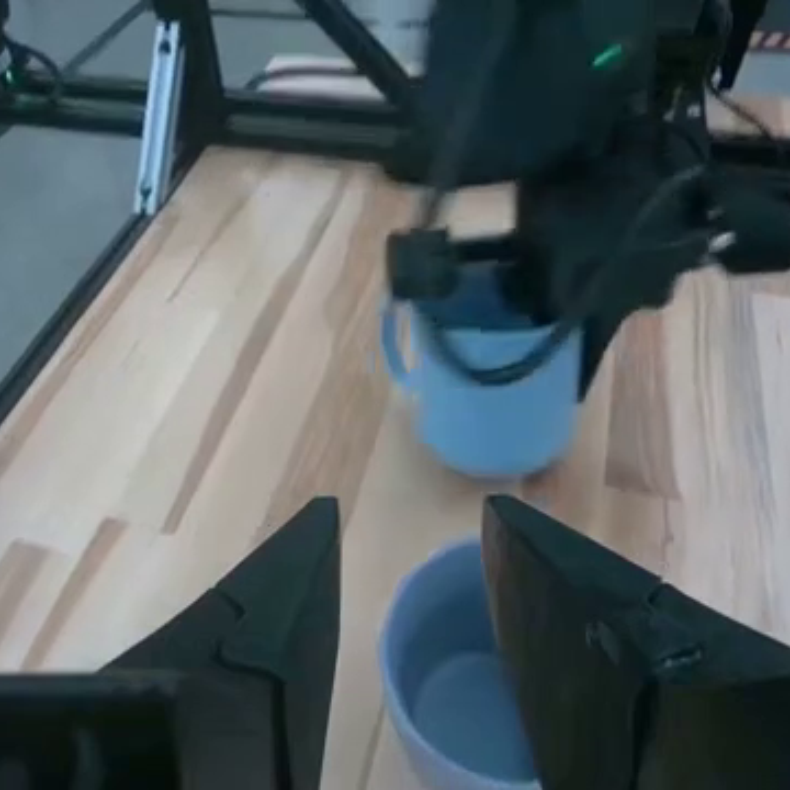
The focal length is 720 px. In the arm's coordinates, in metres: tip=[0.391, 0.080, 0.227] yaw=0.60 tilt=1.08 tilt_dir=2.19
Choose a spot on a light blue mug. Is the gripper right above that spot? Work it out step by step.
Light blue mug: pixel (494, 429)
Where the gripper would land: below the image
Offset right in the image ≈ 0.058 m
Offset up in the image ≈ 0.165 m
Image right, in the arm's axes = (cos(yaw), sin(yaw)) = (cos(0.60), sin(0.60)) = (0.825, 0.565)
Image up, in the arm's axes = (-sin(yaw), cos(yaw)) = (-0.565, 0.825)
Move = offset right * image right + offset up * image up = 0.058 * (0.825, 0.565) + 0.165 * (-0.565, 0.825) = (-0.045, 0.169) m
Goal = tip + move = (0.391, 0.080) + (-0.045, 0.169) = (0.346, 0.249) m
Distance to move = sqrt((-0.045)^2 + 0.169^2) = 0.175 m
Lined up (within 0.02 m)? 0.175 >= 0.02, so no
